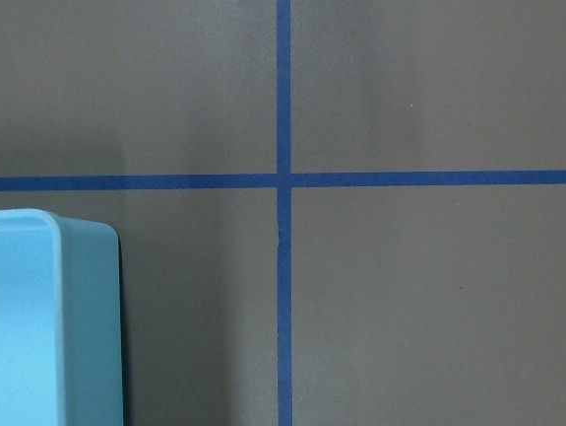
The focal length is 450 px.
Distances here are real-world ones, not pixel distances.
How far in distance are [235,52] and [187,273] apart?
16.3 centimetres

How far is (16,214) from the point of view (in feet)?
0.734

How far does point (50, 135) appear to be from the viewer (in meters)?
0.328

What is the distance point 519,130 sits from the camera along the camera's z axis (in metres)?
0.327

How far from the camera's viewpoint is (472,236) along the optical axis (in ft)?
1.077

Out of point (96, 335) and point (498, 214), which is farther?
point (498, 214)

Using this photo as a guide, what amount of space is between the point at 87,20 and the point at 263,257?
0.704ft

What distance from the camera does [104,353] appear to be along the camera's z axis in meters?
0.287

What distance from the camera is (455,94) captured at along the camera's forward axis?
32.7cm

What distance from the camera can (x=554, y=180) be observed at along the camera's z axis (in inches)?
12.89

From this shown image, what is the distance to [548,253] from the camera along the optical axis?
12.92 inches

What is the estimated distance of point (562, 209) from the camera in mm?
328

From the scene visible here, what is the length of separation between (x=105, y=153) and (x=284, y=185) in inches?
5.18

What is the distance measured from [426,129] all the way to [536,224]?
10.5 centimetres

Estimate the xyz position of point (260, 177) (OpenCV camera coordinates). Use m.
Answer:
(-0.016, -0.025, 0.328)

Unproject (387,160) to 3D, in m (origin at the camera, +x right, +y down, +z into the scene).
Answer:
(0.076, -0.038, 0.328)

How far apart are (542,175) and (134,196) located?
296 millimetres

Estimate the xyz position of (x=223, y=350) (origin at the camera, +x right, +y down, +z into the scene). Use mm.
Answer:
(-42, 99, 329)

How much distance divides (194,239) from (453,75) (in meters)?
0.222

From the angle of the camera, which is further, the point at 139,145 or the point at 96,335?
the point at 139,145

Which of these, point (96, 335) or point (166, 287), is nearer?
point (96, 335)
